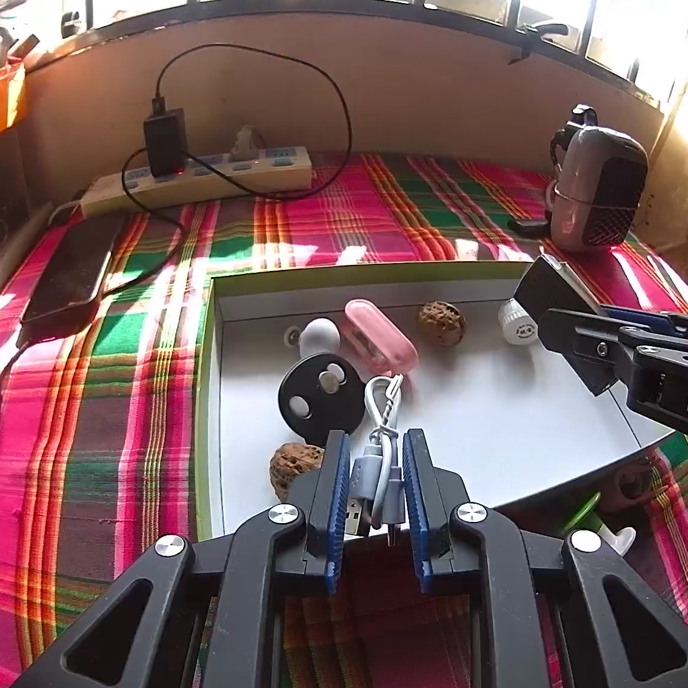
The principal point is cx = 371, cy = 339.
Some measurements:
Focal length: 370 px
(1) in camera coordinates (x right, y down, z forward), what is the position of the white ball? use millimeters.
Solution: (-27, -5, 186)
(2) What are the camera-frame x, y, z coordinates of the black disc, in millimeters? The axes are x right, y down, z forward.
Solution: (-24, 24, 166)
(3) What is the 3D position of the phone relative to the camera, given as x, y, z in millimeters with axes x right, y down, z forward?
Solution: (-238, -56, 220)
